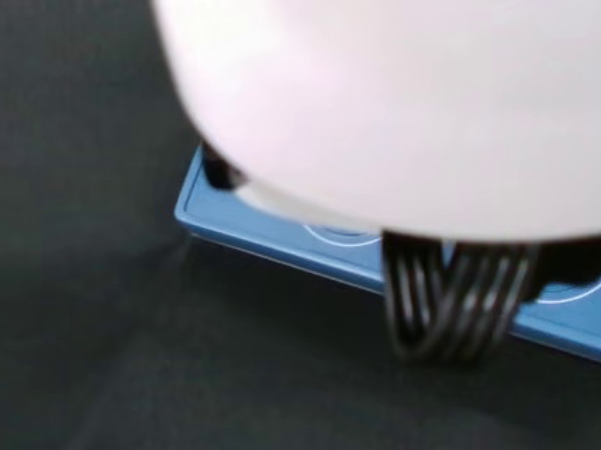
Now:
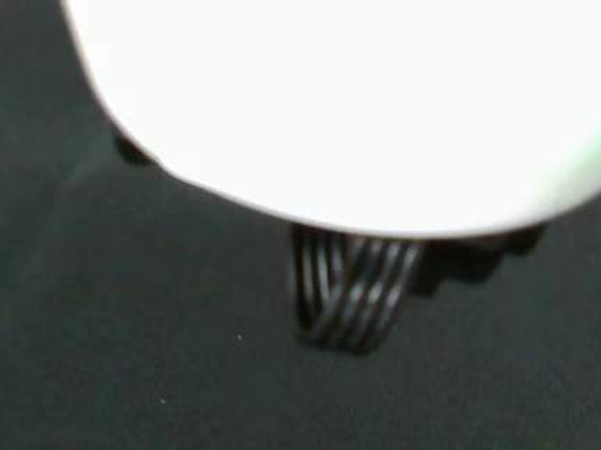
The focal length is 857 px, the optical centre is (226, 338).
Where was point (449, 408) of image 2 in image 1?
out of view
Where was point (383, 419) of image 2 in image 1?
out of view
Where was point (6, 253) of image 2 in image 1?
out of view
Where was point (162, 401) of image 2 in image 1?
out of view
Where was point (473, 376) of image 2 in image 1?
out of view
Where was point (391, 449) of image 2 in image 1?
out of view
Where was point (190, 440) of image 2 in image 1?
out of view
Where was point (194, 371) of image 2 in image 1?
out of view
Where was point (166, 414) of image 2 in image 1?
out of view
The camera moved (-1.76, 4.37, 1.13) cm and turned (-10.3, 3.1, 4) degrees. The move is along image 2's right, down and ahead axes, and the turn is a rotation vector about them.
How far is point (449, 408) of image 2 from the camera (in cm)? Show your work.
In image 1: out of view, so can't triangulate
Depth by eye ≈ 22.4 cm
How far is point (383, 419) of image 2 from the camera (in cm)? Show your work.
In image 1: out of view, so can't triangulate
Depth by eye ≈ 22.6 cm
